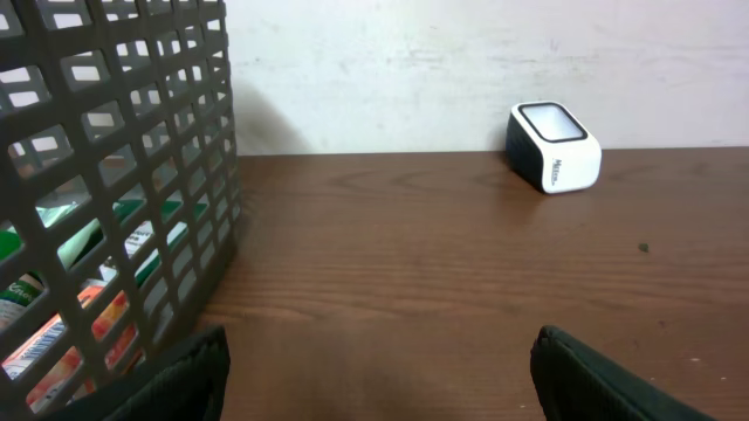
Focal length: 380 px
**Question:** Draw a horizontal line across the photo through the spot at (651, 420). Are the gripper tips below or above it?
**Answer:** above

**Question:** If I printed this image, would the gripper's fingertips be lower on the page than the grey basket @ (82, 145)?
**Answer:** yes

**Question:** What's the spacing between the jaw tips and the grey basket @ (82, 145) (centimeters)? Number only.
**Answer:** 16.0

